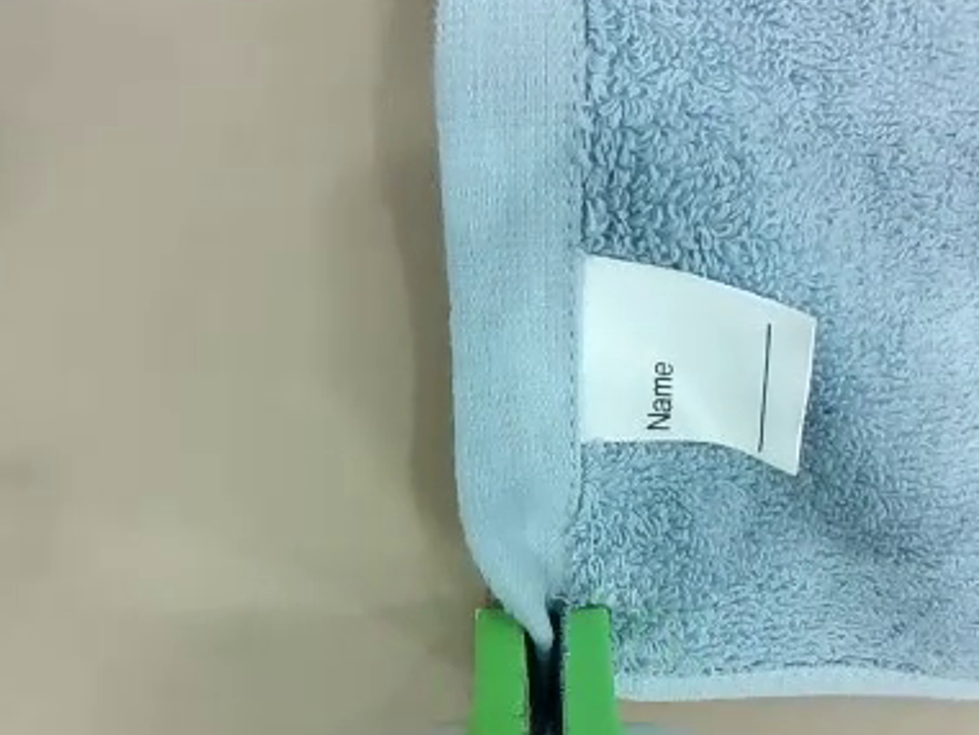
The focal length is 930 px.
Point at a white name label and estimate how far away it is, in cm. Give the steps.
Location: (695, 366)
Opposite edges: (679, 442), (704, 279)
Size in the image = sqrt((704 - 679)^2 + (442 - 279)^2) = 165 px
Actual size ≈ 2.5 cm
Depth = focal length * actual size / size in the image = 930 * 2.5 / 165 = 14.1 cm
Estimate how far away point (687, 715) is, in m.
0.17
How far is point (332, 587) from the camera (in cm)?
15.3
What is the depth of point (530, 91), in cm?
12.0
